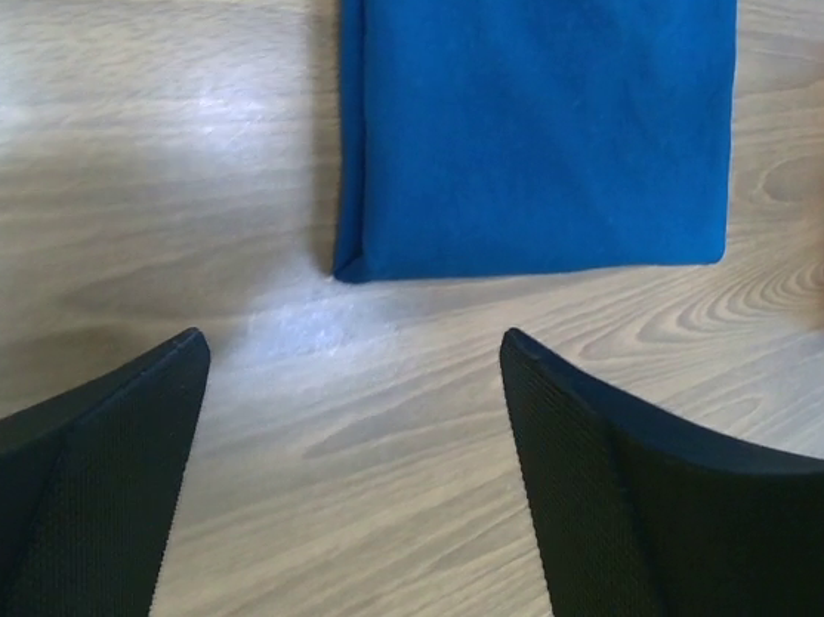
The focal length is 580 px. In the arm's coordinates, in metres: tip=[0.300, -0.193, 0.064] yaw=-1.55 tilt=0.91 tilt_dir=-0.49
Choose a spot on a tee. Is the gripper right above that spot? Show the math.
Tee: at (534, 85)
Spot straight below the gripper: (275, 310)
Offset right in the picture ≈ 0.096 m
Offset up in the picture ≈ 0.079 m
Picture right, in the arm's axes = (cos(yaw), sin(yaw)) = (cos(-1.55), sin(-1.55)) = (0.021, -1.000)
Picture up, in the arm's axes = (-sin(yaw), cos(yaw)) = (1.000, 0.021)
Move = offset right × picture right + offset up × picture up = 0.096 × (0.021, -1.000) + 0.079 × (1.000, 0.021) = (0.081, -0.094) m
Target = tip + move = (0.300, -0.193) + (0.081, -0.094) = (0.381, -0.287) m
Length of the move = √(0.081² + (-0.094)²) = 0.124 m
Lined up (within 0.02 m)? 0.124 ≥ 0.02, so no
